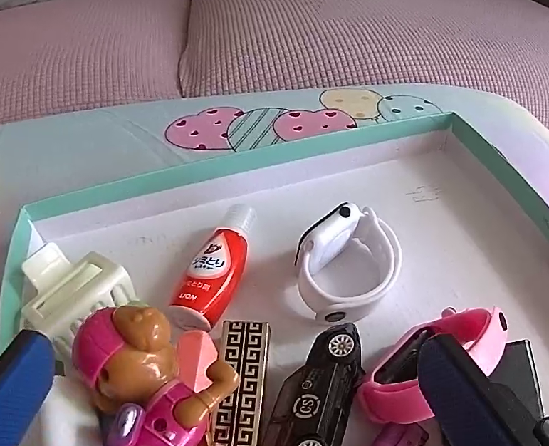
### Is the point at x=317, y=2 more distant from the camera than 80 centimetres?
No.

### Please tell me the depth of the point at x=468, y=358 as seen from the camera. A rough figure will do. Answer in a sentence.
The camera is 9 centimetres from the point at x=468, y=358.

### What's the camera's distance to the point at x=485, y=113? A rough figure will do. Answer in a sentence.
I'd say 36 centimetres.

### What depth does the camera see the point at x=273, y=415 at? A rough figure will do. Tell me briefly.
Somewhere near 16 centimetres.

